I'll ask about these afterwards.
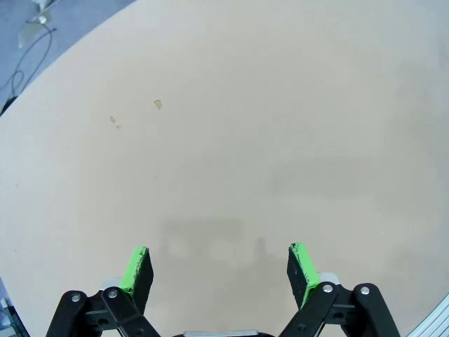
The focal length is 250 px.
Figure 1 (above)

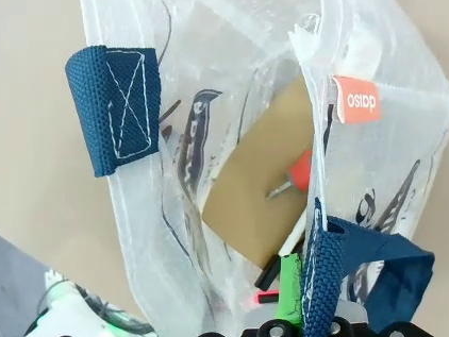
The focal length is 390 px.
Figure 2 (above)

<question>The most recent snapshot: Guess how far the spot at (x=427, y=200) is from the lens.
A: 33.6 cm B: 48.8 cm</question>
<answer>A</answer>
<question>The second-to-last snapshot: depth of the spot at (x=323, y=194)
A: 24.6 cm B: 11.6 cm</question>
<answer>A</answer>
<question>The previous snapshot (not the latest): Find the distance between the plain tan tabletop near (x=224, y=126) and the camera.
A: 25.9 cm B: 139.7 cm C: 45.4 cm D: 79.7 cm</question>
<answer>A</answer>
